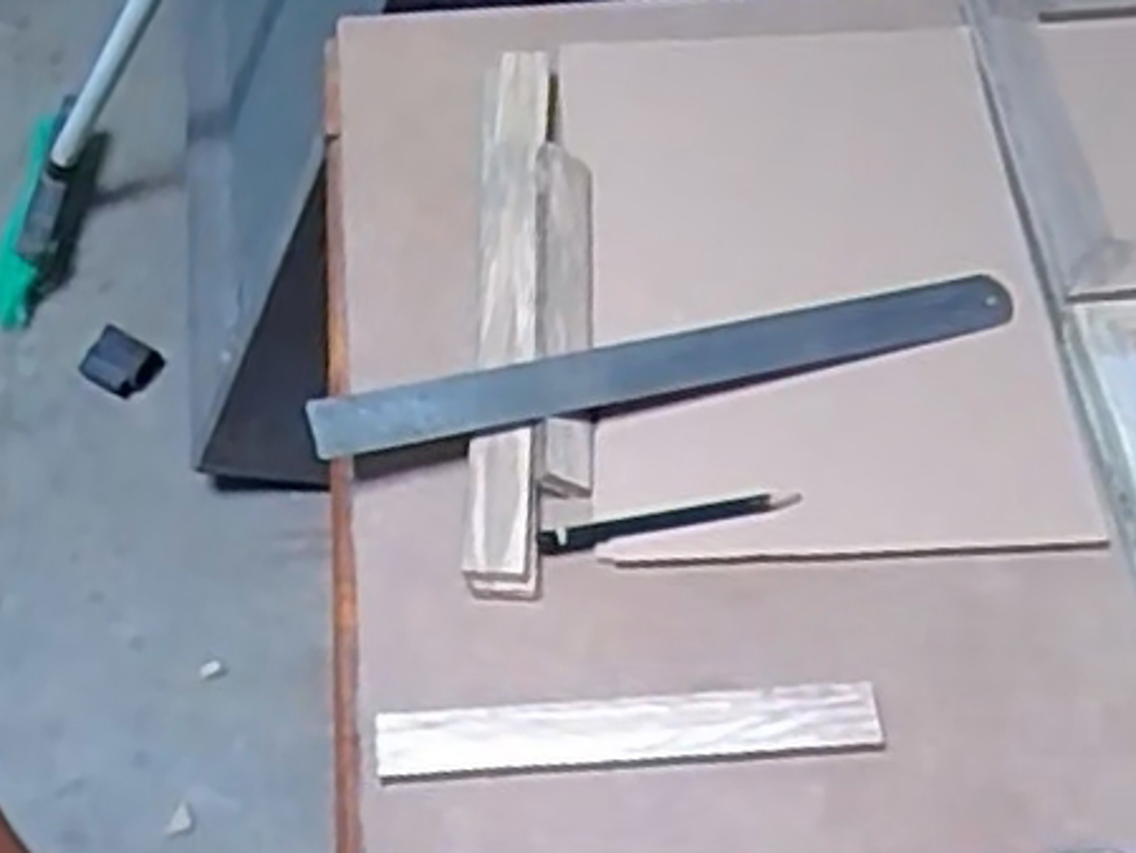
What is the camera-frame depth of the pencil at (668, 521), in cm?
67.0
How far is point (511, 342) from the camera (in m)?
0.712
